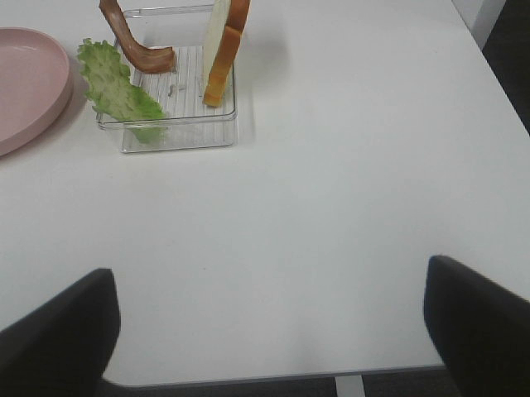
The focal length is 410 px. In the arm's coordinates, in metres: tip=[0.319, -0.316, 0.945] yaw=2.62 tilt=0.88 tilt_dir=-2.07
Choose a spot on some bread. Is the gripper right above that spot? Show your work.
Bread: pixel (228, 12)
Spot straight below the gripper: (266, 367)
Error right in the image ≈ -0.031 m
Error up in the image ≈ 0.285 m
Image right, in the arm's axes = (cos(yaw), sin(yaw)) = (cos(2.62), sin(2.62)) = (-0.867, 0.498)
Image up, in the arm's axes = (-sin(yaw), cos(yaw)) = (-0.498, -0.867)
Move = error right × image right + error up × image up = -0.031 × (-0.867, 0.498) + 0.285 × (-0.498, -0.867) = (-0.115, -0.263) m
New position = tip + move = (0.319, -0.316) + (-0.115, -0.263) = (0.204, -0.579) m
Distance to move = √((-0.115)² + (-0.263)²) = 0.287 m
Lined up (within 0.02 m)? 0.287 ≥ 0.02, so no
